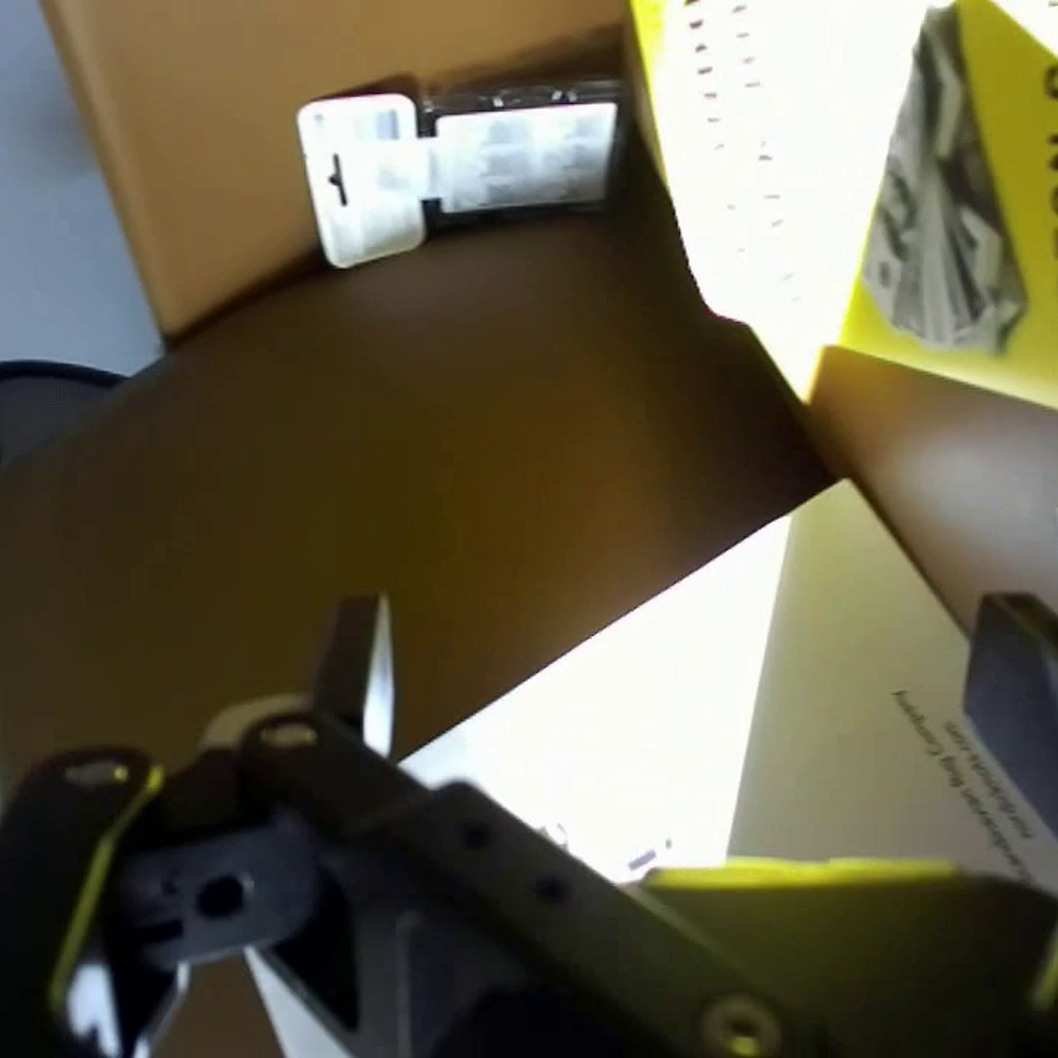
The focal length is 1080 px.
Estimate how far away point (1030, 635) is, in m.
0.14
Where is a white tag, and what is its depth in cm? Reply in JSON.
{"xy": [520, 156], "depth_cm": 58.3}
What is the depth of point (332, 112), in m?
0.54
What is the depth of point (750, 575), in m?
0.41
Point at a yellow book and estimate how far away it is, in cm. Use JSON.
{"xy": [1038, 221], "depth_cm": 21.3}
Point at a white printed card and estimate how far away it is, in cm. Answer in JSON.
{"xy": [860, 689], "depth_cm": 39.1}
